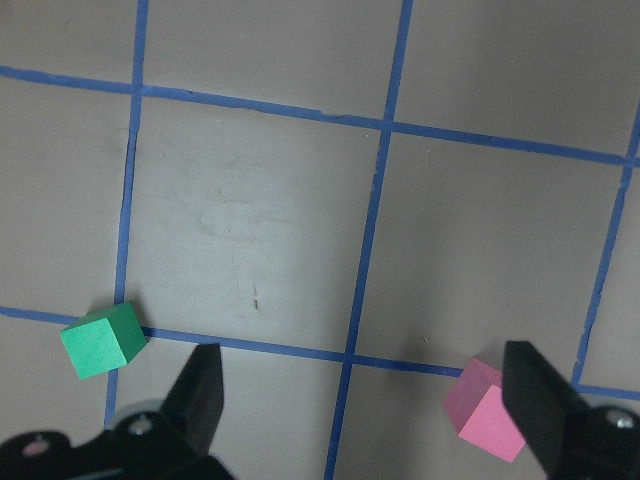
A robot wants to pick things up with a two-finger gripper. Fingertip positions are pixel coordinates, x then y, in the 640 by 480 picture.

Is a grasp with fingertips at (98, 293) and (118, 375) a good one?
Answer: Yes

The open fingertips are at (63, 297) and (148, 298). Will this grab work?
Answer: No

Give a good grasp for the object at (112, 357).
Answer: [[92, 298], [123, 371]]

